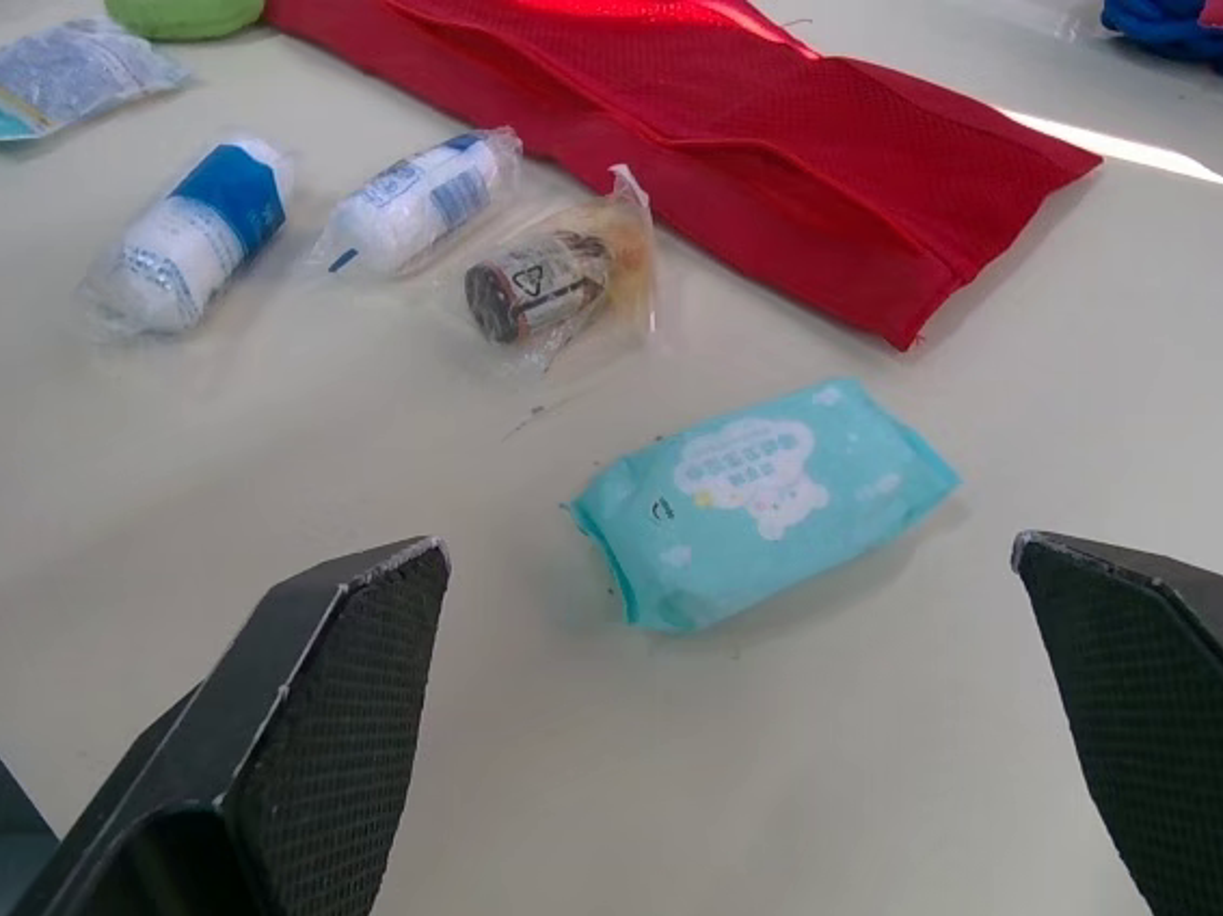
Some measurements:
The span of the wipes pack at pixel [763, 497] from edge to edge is 4.9 centimeters.
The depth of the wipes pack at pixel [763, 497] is 21.2 centimeters.
